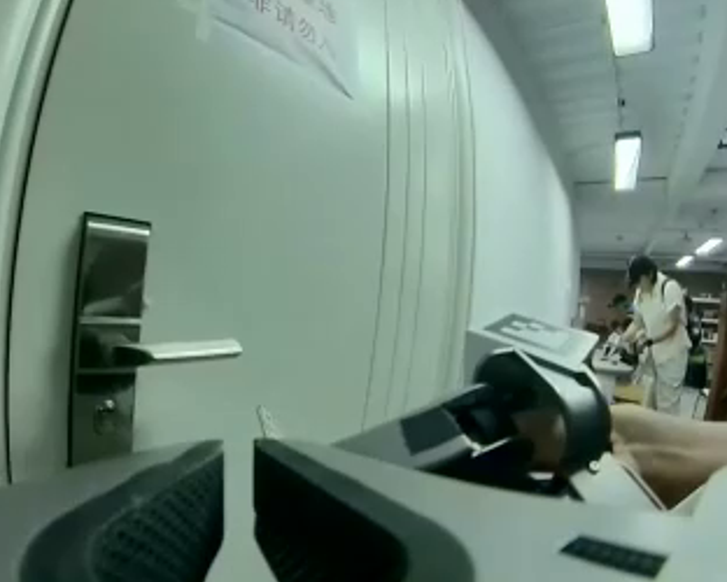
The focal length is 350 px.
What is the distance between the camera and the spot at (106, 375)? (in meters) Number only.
0.278
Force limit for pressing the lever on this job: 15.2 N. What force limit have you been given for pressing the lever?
The force limit for pressing the lever is 15.2 N.
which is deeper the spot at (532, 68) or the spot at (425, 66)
spot at (532, 68)
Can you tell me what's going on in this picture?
Your view shows a pale closed door with a metal lever handle, a black device and a bare arm at the right, and a person in light clothes standing further back in a room with ceiling lights.
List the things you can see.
I can see a door, a lever handle on a lock plate, a paper sign, gripper jaws, a black device, a bare arm, ceiling lights and a person in light clothes.
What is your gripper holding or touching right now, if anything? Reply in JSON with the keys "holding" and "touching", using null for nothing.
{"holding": null, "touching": null}
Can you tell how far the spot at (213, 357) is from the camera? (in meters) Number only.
0.323
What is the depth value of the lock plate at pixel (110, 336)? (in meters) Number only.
0.278
